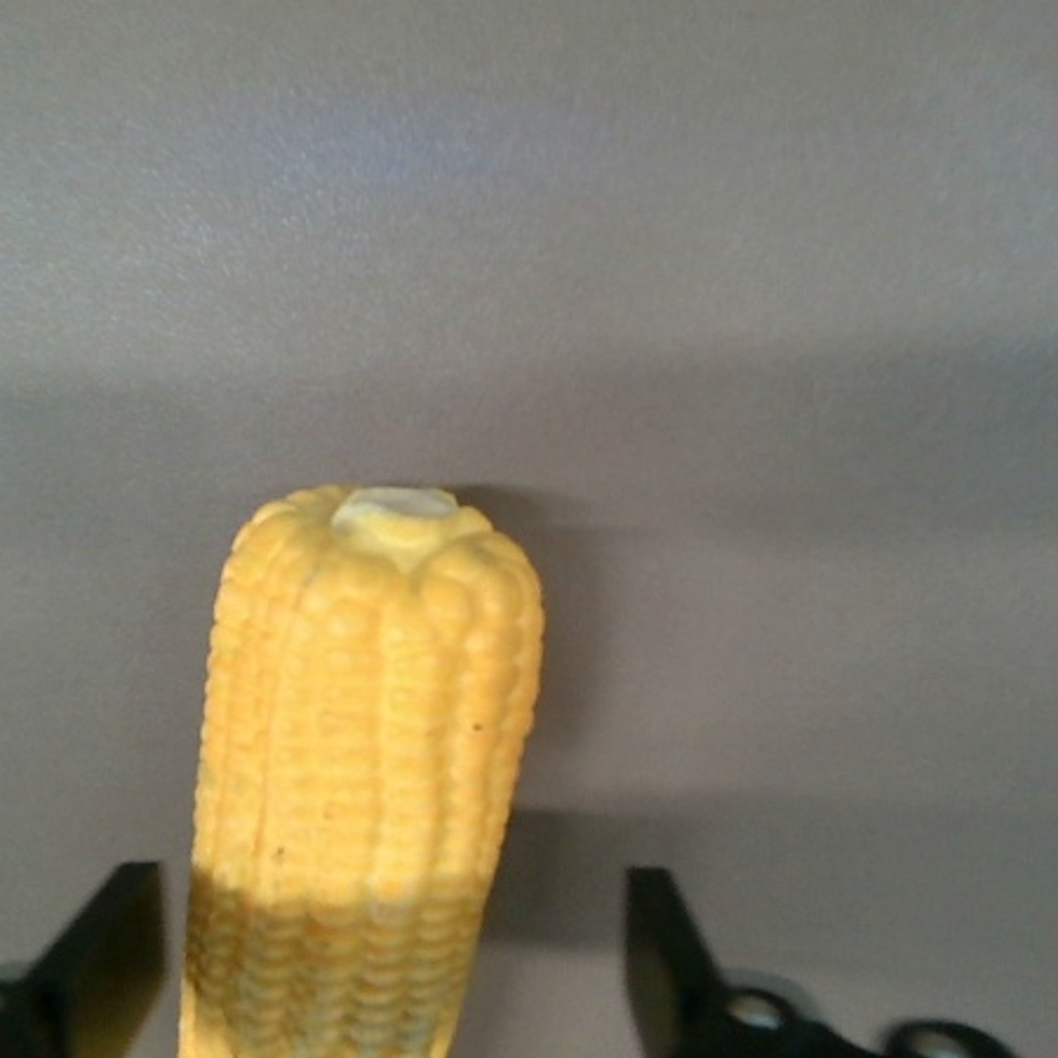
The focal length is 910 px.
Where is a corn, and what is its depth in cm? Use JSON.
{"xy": [363, 753], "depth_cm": 12.4}
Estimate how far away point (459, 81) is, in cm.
13.9
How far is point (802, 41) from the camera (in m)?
0.13
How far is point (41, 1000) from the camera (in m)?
0.11
